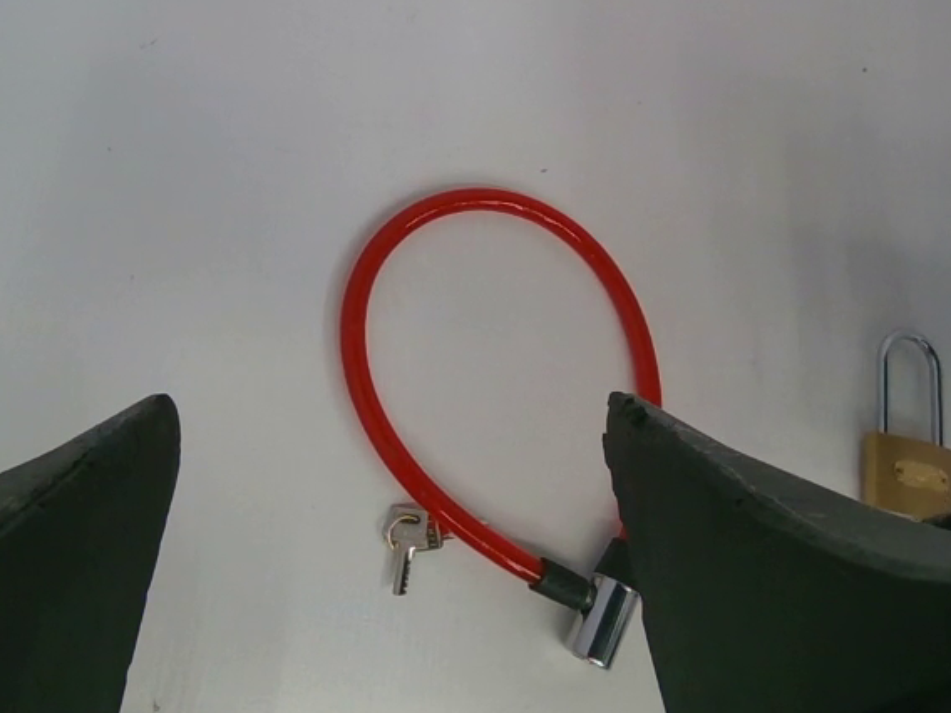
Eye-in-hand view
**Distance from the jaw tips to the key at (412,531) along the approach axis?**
Around 0.062 m forward.

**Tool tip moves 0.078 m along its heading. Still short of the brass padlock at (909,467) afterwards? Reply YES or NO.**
YES.

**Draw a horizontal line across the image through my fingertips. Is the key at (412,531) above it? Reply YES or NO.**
NO.

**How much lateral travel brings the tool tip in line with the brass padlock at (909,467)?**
Around 0.295 m right.

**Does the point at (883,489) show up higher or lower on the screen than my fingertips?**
The point at (883,489) is lower in the photo.

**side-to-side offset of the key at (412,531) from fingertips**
That's 0.008 m right.

